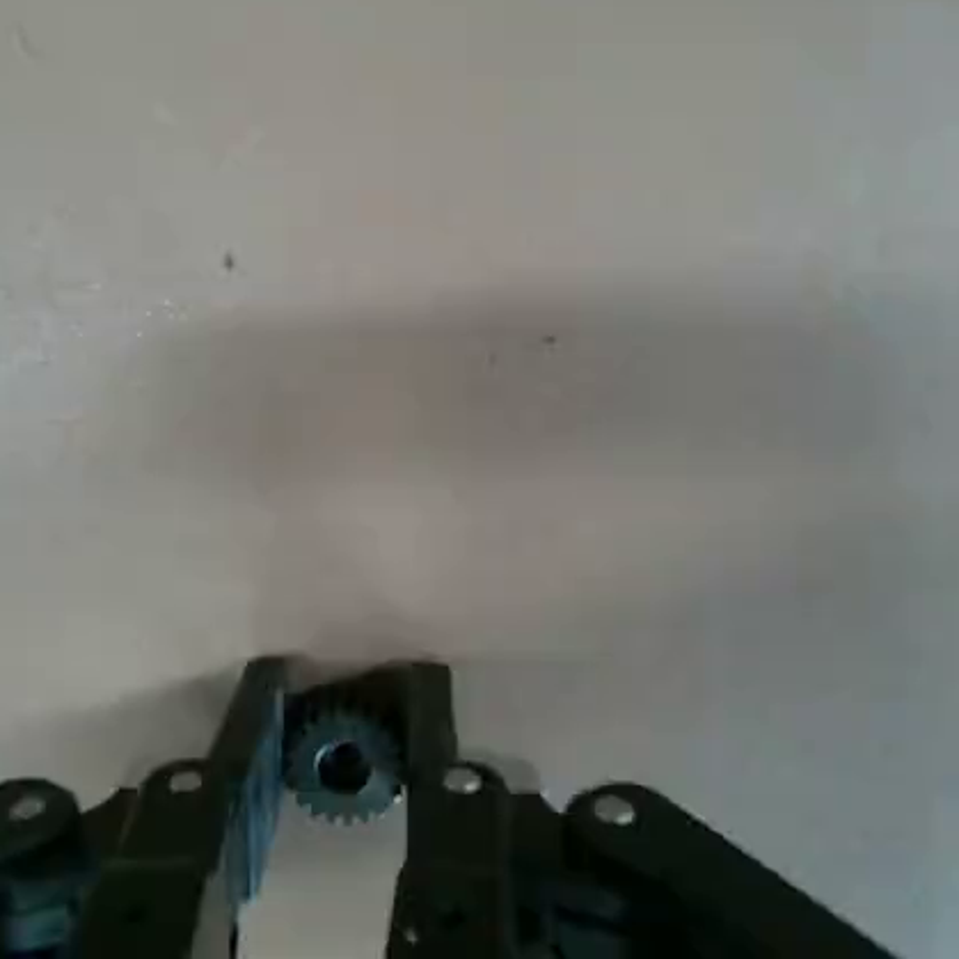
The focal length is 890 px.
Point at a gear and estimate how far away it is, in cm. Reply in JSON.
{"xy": [339, 751], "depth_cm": 15.5}
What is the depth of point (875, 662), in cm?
16.4
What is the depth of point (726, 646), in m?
0.16
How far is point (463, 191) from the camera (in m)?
0.15
